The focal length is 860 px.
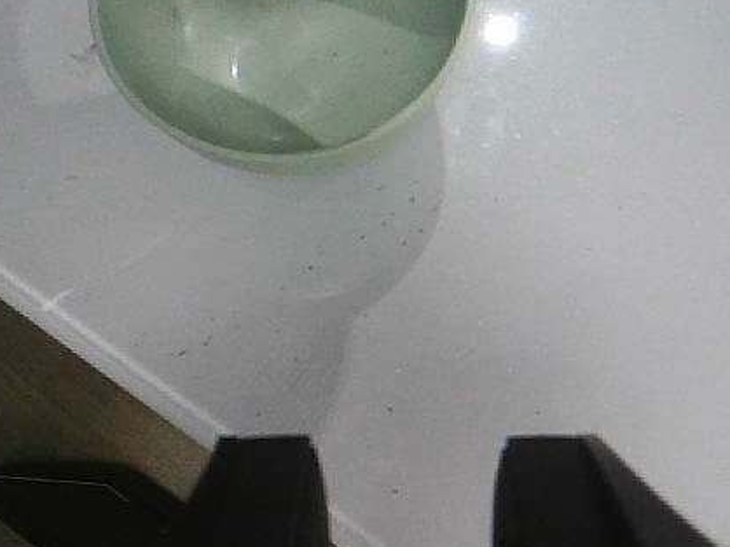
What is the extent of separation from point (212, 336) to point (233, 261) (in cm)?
3.0

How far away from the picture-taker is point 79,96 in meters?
0.36

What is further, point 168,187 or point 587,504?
point 168,187

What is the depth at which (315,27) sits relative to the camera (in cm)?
36.3

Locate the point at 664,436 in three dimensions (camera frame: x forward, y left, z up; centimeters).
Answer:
(31.1, -10.9, -5.9)

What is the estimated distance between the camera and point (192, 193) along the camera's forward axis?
1.129 ft

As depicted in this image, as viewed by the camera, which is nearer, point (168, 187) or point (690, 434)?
point (690, 434)

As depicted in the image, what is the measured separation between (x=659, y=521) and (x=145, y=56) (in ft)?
0.91

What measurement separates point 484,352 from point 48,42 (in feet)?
0.73

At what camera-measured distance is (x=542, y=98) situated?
0.35m

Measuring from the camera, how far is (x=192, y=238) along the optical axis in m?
0.34

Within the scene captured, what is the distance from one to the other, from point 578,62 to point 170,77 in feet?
0.54

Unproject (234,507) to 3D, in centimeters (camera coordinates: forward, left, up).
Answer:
(9.8, 1.5, -2.7)

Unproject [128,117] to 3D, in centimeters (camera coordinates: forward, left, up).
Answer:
(35.4, 9.6, 6.3)

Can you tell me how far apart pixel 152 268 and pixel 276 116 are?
3.11 inches

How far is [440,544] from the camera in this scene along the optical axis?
0.30 metres

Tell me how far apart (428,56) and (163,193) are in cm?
11.8

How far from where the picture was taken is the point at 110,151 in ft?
1.15

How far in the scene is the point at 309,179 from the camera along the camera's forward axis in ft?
1.13

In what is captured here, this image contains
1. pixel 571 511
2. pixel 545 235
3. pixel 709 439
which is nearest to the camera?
pixel 571 511

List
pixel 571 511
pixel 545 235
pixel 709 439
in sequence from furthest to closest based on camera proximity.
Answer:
pixel 545 235
pixel 709 439
pixel 571 511

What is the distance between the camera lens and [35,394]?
3.507 ft

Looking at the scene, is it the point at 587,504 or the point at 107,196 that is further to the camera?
the point at 107,196
